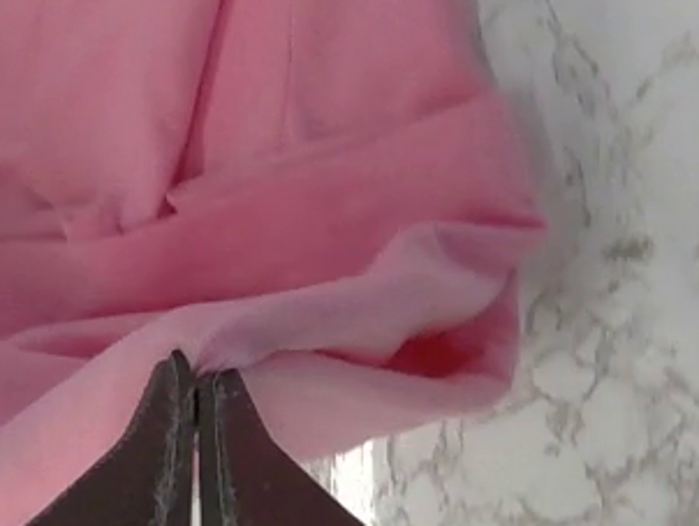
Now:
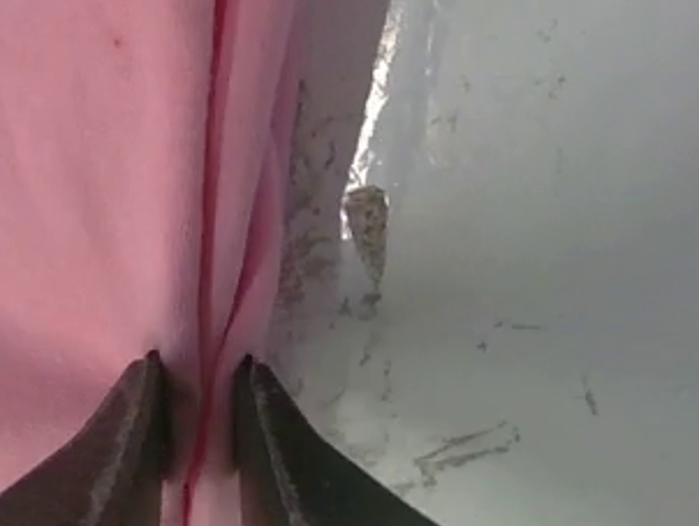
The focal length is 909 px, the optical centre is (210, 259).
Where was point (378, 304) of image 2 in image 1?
out of view
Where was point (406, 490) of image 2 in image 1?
out of view
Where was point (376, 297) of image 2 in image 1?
out of view
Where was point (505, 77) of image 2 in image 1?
out of view
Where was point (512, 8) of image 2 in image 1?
out of view
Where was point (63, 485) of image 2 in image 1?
on the gripper
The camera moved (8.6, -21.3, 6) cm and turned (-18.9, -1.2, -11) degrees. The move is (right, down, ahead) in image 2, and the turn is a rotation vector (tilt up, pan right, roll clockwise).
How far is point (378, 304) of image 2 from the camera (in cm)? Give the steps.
Match in image 1: out of view, so can't triangulate
Depth by eye ≈ 14.6 cm
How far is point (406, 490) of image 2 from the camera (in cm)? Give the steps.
Match in image 1: out of view, so can't triangulate
Depth by eye ≈ 15.3 cm
